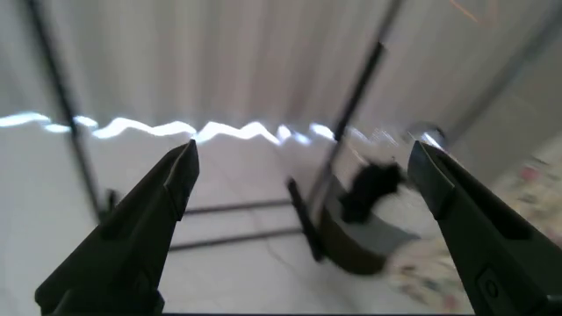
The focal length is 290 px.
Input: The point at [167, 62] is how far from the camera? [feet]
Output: 4.0
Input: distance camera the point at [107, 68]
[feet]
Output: 3.9
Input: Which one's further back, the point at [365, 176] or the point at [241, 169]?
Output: point at [241, 169]
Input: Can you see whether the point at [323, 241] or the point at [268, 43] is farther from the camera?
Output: point at [268, 43]
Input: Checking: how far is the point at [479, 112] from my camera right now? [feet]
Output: 4.9
